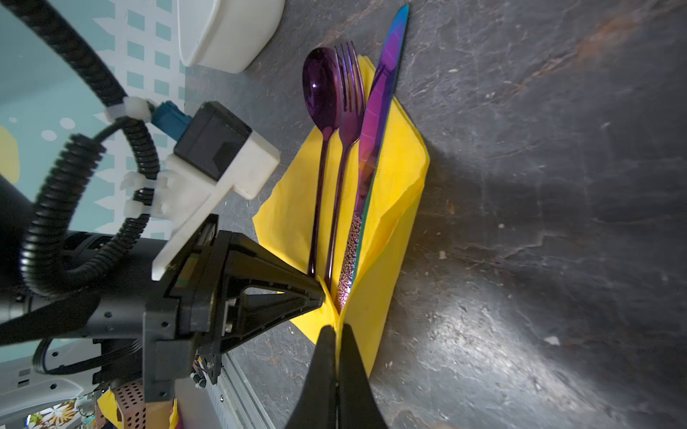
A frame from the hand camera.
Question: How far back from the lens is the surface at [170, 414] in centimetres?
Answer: Around 62.6 centimeters.

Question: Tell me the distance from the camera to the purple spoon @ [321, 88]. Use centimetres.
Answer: Around 17.2 centimeters.

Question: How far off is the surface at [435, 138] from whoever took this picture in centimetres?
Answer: Around 13.5 centimeters.

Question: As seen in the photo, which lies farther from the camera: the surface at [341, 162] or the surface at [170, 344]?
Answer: The surface at [341, 162].

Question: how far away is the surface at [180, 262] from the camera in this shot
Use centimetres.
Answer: Around 13.7 centimeters.

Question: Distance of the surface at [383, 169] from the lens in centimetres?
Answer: Around 15.7 centimeters.

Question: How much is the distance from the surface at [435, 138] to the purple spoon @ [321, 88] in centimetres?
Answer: Around 8.7 centimeters.

